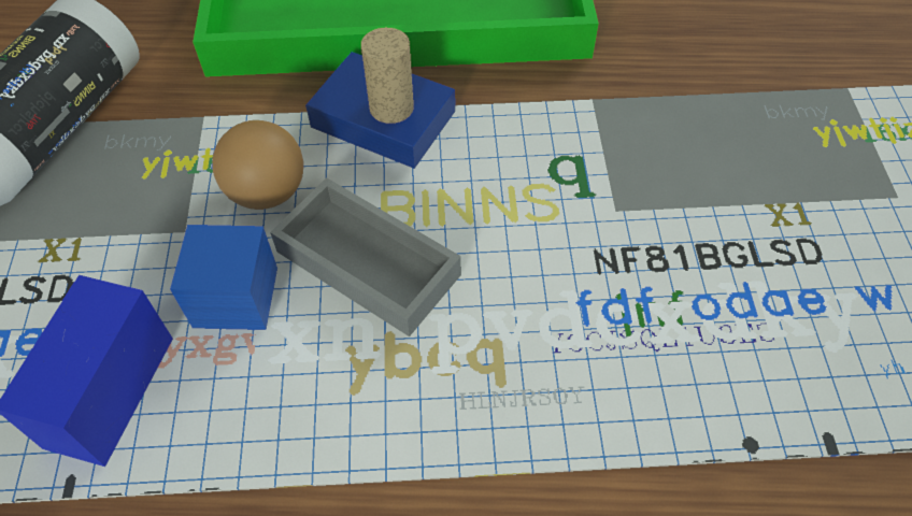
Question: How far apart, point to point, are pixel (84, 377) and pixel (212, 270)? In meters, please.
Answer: 0.065

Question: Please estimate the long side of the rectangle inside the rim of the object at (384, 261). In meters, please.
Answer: 0.072

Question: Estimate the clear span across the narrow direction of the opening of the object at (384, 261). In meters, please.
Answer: 0.033

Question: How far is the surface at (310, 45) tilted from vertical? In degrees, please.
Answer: 0

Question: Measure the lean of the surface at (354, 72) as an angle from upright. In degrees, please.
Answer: 90

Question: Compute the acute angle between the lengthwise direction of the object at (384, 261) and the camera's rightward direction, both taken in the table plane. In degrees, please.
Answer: 35

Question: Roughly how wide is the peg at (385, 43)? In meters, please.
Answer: 0.023

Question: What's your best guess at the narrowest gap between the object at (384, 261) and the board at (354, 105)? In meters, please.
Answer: 0.036

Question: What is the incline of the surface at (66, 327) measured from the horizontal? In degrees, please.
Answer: 0

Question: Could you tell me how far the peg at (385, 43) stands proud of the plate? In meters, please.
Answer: 0.042

